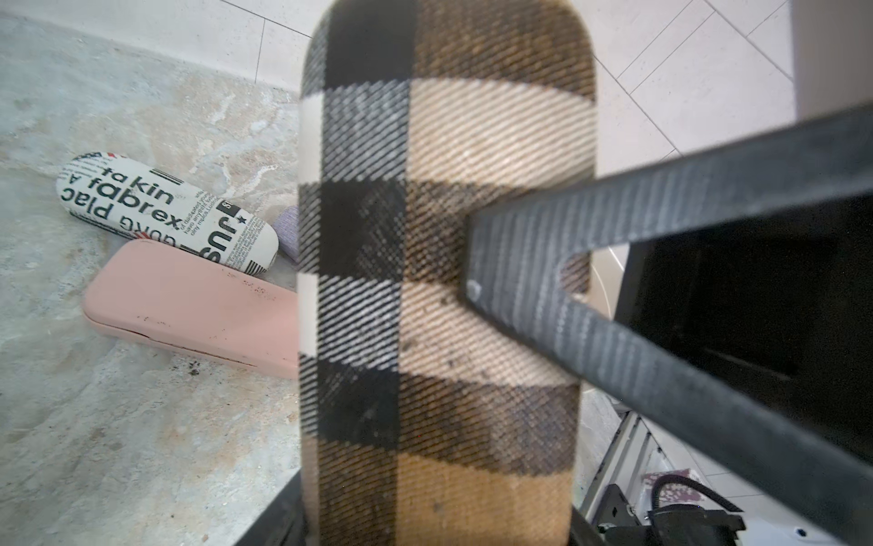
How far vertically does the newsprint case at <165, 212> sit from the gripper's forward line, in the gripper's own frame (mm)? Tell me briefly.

Estimate: 24 millimetres up.

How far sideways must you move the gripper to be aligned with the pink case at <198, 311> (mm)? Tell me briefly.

From here, 178 millimetres to the left.

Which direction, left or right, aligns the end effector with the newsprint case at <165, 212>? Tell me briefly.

Looks like left.

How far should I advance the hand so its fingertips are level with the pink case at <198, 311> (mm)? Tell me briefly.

The pink case at <198, 311>: 144 millimetres.

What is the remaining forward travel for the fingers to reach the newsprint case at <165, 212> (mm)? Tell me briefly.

About 195 millimetres along the axis.

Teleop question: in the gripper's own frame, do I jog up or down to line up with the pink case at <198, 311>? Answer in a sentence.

It's down.

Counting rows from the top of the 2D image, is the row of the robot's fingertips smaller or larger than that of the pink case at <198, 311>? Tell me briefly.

The row number is larger for the robot's fingertips.

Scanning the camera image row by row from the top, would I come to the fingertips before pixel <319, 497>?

Yes.

